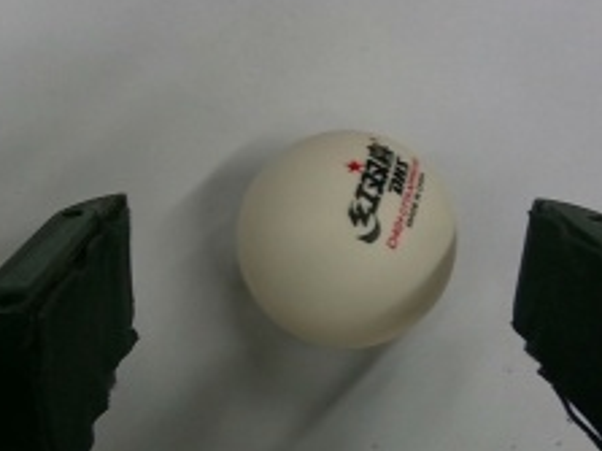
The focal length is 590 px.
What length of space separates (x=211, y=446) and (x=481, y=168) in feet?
0.28

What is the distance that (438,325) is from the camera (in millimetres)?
130

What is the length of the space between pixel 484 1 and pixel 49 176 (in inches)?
4.40

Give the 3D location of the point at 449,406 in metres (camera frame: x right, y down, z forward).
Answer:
(0.032, 0.039, 0.128)

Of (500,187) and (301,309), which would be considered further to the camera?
(500,187)

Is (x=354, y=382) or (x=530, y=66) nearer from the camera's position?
(x=354, y=382)

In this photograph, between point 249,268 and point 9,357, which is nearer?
point 9,357

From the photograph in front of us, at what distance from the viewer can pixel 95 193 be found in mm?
123

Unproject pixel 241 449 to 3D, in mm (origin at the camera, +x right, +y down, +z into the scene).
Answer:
(-12, 46, 119)

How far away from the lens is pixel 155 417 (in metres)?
0.12

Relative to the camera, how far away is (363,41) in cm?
14.0

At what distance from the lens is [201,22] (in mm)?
134

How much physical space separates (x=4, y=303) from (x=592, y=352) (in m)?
0.07

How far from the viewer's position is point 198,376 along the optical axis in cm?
12.0

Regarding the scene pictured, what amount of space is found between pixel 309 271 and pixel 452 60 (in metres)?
0.08

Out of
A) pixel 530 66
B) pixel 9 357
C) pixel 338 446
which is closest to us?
pixel 9 357

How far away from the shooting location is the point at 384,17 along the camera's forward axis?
5.58 inches

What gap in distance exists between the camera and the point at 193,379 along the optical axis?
0.12 m

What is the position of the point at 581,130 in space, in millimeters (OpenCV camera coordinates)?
(68, -23, 144)

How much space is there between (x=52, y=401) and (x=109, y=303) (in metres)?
0.02

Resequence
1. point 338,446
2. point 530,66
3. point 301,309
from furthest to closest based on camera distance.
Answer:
point 530,66 → point 338,446 → point 301,309

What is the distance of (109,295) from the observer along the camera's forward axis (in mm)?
83

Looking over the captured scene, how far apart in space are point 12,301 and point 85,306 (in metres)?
0.01
